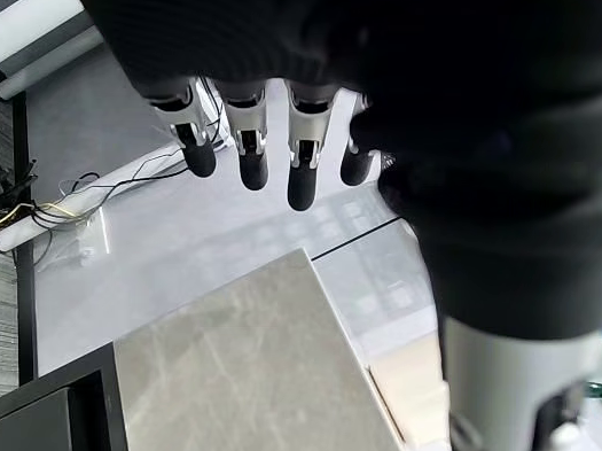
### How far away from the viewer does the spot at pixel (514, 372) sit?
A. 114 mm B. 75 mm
B

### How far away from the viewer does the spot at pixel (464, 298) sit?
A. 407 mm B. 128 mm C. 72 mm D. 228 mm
C

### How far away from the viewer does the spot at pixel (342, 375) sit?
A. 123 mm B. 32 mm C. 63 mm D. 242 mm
D

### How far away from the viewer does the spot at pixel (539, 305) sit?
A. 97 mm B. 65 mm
B

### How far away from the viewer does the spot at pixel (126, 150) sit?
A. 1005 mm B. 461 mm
A

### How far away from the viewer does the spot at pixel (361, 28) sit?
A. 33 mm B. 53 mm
B

